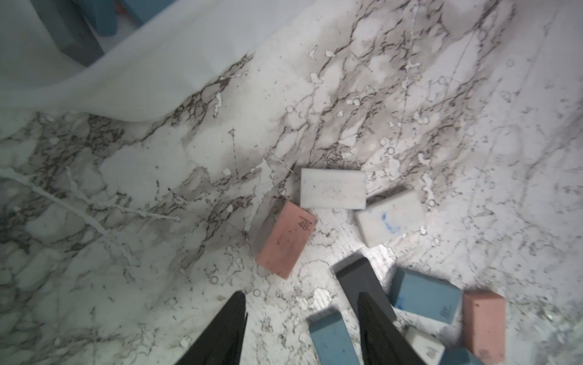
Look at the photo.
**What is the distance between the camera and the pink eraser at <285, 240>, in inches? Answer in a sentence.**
Seen from the camera, the pink eraser at <285, 240> lies at a depth of 5.2 inches.

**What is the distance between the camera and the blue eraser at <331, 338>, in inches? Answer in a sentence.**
Seen from the camera, the blue eraser at <331, 338> lies at a depth of 5.3 inches.

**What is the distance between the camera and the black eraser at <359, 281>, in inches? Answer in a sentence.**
Seen from the camera, the black eraser at <359, 281> lies at a depth of 5.3 inches.

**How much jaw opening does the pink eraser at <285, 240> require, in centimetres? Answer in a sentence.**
To fit around the pink eraser at <285, 240>, the fingers should spread 2.3 centimetres.

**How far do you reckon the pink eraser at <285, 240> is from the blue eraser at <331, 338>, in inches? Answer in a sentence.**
Going straight from the pink eraser at <285, 240> to the blue eraser at <331, 338> covers 2.7 inches.

